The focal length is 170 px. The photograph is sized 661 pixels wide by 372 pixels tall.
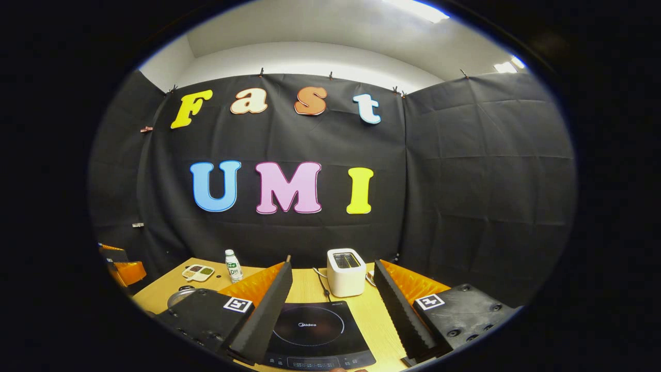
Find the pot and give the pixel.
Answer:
(179, 295)

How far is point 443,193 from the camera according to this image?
2.720 feet

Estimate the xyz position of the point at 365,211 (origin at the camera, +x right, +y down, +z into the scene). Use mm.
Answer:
(212, 149, 1013)

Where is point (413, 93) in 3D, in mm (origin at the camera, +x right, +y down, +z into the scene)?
(716, -959, 1083)

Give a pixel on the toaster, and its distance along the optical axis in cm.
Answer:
[346, 271], 49.4 cm

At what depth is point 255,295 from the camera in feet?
0.253

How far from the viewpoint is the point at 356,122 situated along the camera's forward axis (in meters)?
1.026

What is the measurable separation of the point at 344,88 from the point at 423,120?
65.5cm

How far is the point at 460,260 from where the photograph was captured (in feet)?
2.054

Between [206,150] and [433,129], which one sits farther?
[433,129]

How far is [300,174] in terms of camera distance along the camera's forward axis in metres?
0.923

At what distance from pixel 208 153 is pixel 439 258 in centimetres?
154.0

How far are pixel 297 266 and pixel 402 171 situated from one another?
0.998 meters

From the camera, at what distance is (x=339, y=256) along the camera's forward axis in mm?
620

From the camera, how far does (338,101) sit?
3.308ft

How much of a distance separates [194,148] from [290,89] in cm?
76.5

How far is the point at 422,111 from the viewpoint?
1.000 metres

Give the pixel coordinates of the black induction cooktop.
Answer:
[310, 330]

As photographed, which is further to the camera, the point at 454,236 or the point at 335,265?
the point at 454,236

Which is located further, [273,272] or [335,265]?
[335,265]

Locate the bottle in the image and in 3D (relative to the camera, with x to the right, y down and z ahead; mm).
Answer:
(233,265), at (-403, 354, 530)
